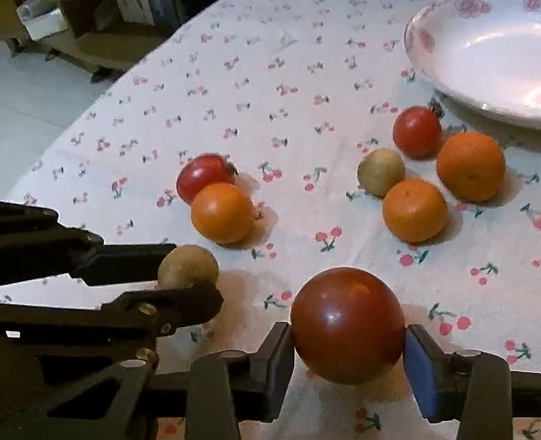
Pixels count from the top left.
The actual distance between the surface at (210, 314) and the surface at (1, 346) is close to 9.8 cm.
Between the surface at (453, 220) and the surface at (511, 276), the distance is 4.4 cm.
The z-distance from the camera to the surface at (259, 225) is 25.3 cm.
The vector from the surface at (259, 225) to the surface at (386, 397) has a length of 11.9 cm.
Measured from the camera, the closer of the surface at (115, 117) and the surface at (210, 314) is the surface at (210, 314).
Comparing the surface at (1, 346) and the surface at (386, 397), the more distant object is the surface at (386, 397).
